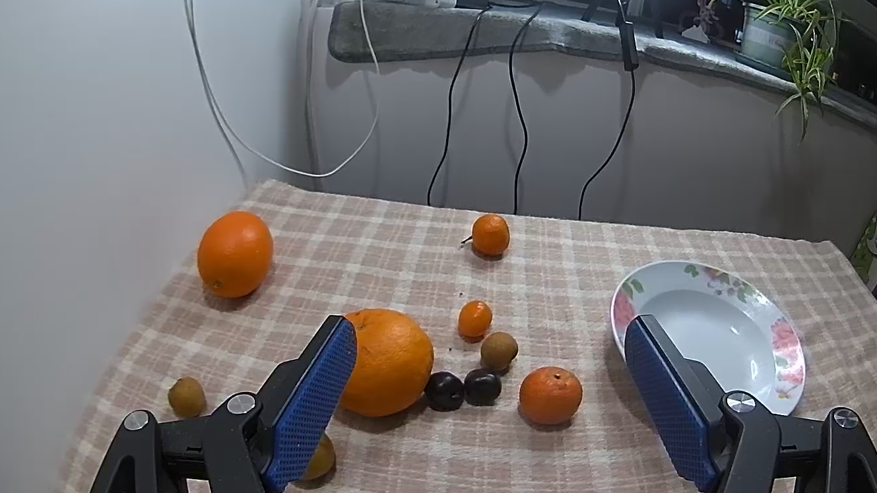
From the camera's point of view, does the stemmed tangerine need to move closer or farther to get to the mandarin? Closer.
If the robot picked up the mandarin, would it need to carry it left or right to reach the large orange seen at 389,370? Left.
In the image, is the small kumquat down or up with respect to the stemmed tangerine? Down.
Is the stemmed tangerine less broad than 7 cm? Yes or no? Yes.
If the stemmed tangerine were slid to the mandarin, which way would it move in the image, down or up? Down.
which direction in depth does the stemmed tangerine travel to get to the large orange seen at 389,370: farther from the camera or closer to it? Closer.
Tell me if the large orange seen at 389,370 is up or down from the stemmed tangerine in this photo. Down.
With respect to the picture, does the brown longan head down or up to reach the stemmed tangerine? Up.
